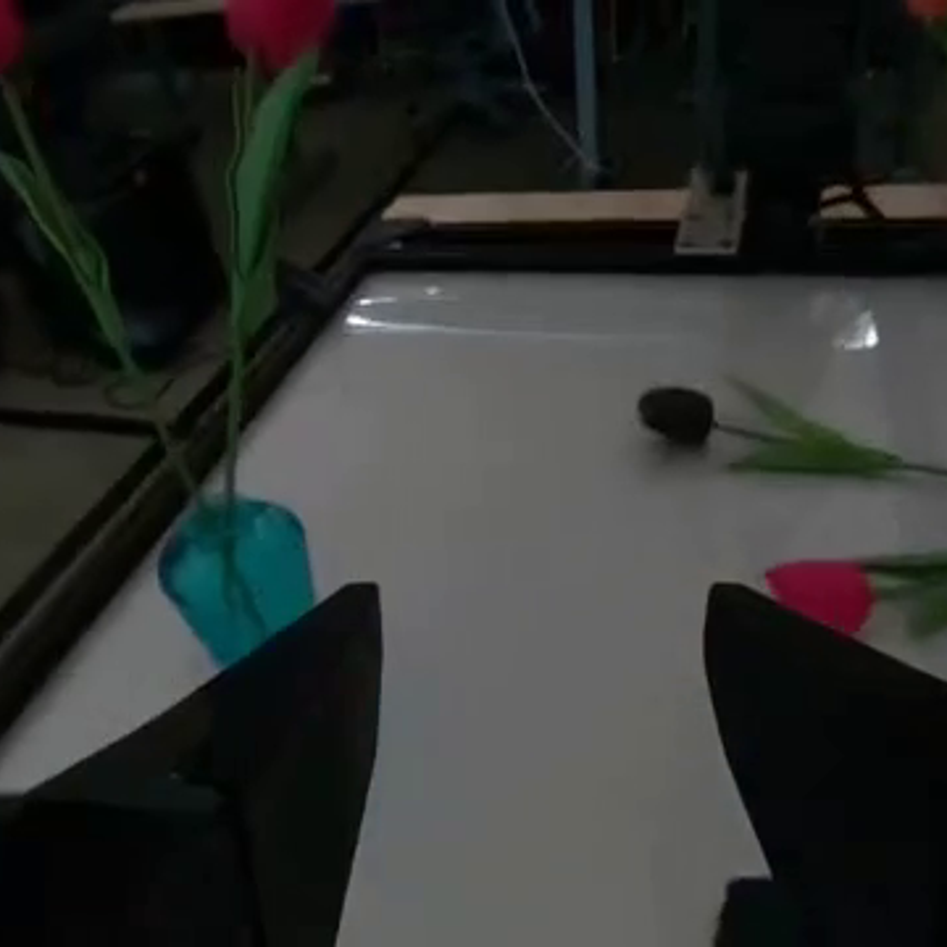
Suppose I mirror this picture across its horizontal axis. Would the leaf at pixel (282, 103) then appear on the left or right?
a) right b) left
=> b)
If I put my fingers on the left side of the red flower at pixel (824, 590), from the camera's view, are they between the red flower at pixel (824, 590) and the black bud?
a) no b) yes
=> b)
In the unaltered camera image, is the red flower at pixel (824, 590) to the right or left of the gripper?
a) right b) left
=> a)
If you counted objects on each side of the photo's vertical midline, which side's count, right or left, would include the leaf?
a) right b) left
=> b)
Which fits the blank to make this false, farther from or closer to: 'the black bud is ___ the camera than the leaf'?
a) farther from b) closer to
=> b)
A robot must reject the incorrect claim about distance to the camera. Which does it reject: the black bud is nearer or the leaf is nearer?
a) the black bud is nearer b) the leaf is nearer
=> a)
